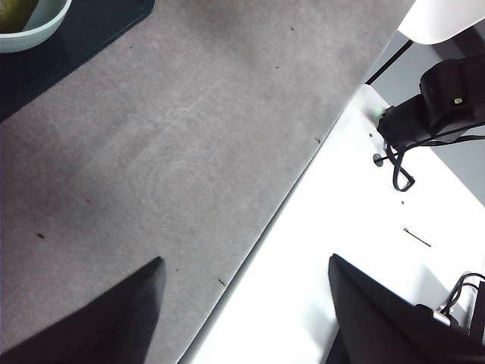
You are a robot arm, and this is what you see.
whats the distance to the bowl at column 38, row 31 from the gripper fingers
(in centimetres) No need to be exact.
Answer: 25
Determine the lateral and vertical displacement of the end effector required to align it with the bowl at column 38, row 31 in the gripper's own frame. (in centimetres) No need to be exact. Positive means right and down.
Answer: -16, -9
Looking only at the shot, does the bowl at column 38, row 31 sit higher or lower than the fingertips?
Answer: higher
